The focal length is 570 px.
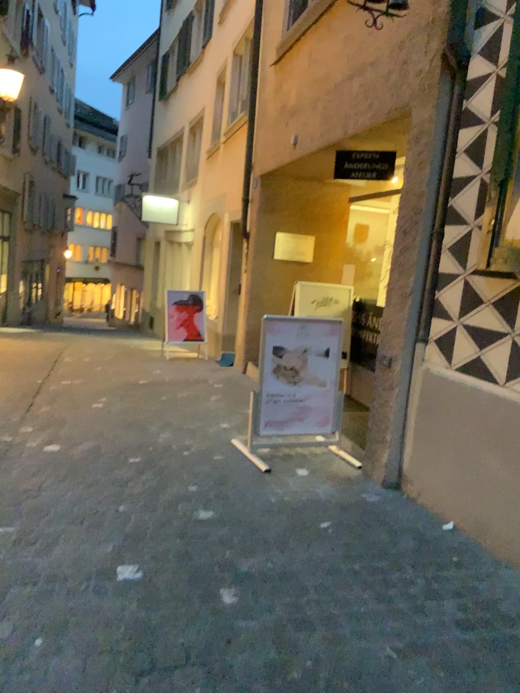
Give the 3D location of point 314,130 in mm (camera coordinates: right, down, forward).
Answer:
(479, -1816, 4984)

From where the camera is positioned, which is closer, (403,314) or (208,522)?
(208,522)

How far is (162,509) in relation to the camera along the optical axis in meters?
3.08

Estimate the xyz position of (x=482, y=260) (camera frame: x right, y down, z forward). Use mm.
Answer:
(1191, -422, 3062)

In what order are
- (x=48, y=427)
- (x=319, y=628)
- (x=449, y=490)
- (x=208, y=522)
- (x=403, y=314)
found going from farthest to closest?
(x=48, y=427), (x=403, y=314), (x=449, y=490), (x=208, y=522), (x=319, y=628)

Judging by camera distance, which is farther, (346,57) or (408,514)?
(346,57)

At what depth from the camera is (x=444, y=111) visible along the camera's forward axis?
333 cm

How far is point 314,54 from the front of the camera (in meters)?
4.96

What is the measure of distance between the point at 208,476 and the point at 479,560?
65.0 inches

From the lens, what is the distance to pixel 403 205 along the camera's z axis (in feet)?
11.9

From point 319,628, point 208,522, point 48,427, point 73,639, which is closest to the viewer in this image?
point 73,639

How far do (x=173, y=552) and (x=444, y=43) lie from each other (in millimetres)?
3150

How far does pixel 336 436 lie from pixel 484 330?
1.80m

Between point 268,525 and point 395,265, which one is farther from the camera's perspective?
point 395,265

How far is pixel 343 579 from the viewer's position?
2.47 metres

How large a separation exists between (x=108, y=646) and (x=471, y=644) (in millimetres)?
1289

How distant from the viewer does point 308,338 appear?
13.6ft

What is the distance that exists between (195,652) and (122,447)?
90.2 inches

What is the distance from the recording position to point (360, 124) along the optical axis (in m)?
4.34

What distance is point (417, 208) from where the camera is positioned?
3506mm

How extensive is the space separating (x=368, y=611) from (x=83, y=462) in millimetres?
2141

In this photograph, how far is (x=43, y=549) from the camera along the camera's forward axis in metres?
2.54

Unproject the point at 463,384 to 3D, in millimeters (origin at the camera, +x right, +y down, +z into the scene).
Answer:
(1113, 248, 3127)
